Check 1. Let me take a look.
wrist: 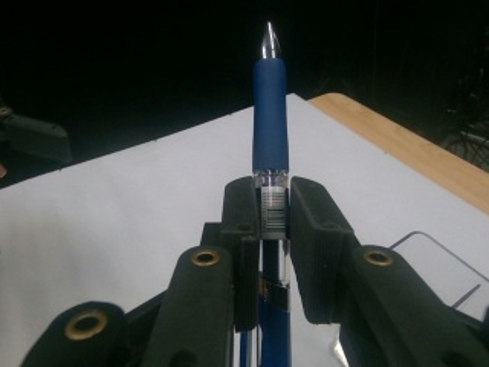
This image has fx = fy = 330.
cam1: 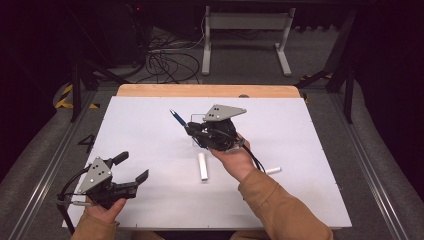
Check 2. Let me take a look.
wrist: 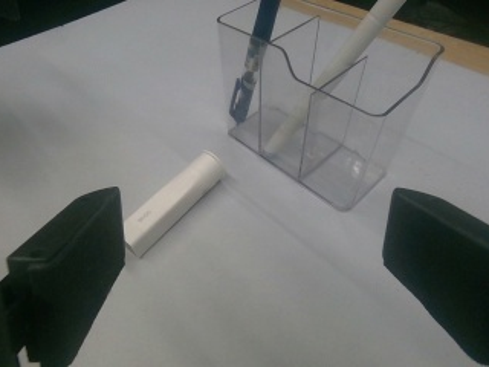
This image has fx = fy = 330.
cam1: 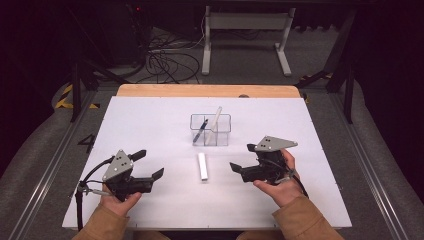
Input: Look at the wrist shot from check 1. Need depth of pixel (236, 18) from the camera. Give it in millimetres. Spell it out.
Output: eight hundred seventy-two millimetres
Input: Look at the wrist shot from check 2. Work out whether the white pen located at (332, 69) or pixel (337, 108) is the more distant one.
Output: the white pen located at (332, 69)
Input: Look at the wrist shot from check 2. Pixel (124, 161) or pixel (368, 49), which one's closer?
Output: pixel (368, 49)
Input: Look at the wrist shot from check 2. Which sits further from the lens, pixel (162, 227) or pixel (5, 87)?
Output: pixel (5, 87)
